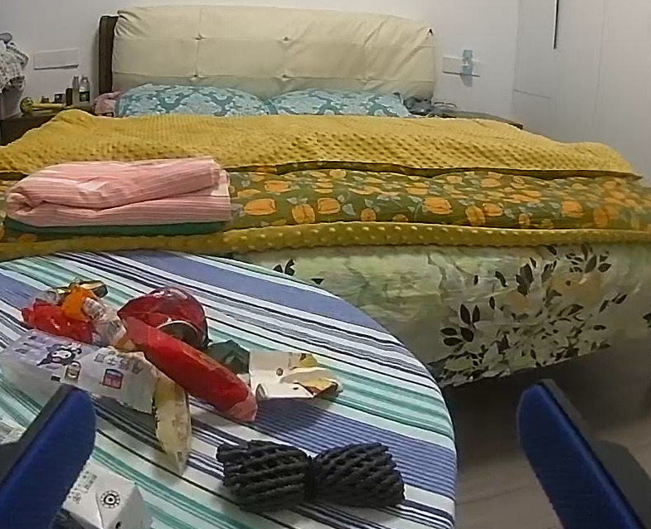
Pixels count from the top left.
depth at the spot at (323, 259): 81 centimeters
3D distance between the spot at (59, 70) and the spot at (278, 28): 122 centimeters
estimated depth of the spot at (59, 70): 236 centimeters
